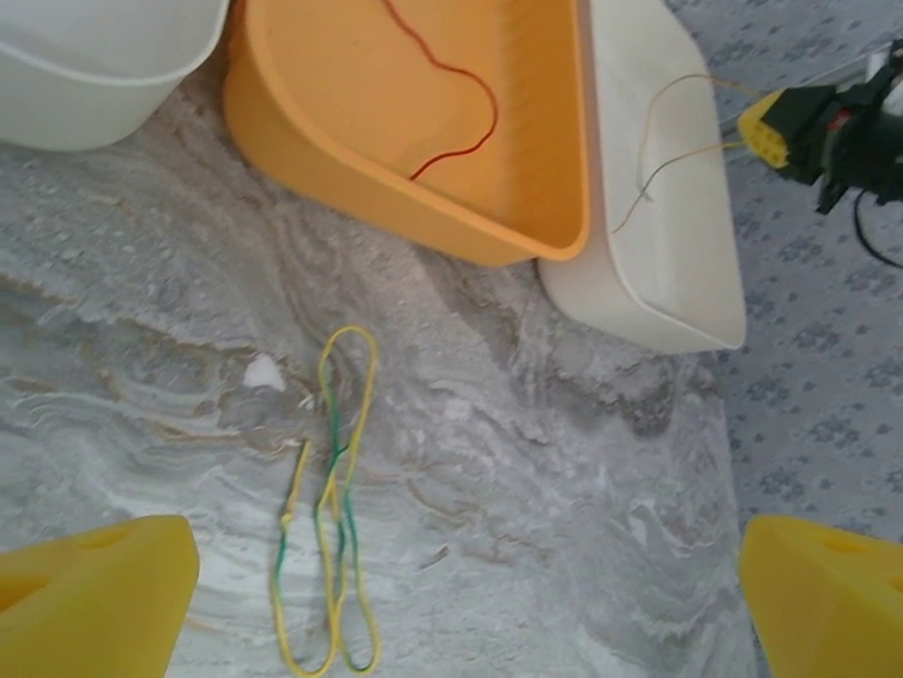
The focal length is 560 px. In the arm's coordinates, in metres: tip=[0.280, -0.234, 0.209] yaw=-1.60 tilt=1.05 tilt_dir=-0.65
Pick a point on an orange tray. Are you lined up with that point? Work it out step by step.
Orange tray: pixel (336, 105)
Spot straight below the gripper: (130, 535)
Offset right in the image ≈ 0.066 m
Offset up in the image ≈ 0.246 m
Image right, in the arm's axes = (cos(yaw), sin(yaw)) = (cos(-1.60), sin(-1.60)) = (-0.029, -1.000)
Image up, in the arm's axes = (-sin(yaw), cos(yaw)) = (1.000, -0.029)
Move = offset right · image right + offset up · image up = 0.066 · (-0.029, -1.000) + 0.246 · (1.000, -0.029) = (0.244, -0.073) m
Goal = tip + move = (0.280, -0.234) + (0.244, -0.073) = (0.524, -0.307) m
Distance to move = √(0.244² + (-0.073)²) = 0.255 m
Lined up (within 0.02 m)? 0.255 ≥ 0.02, so no
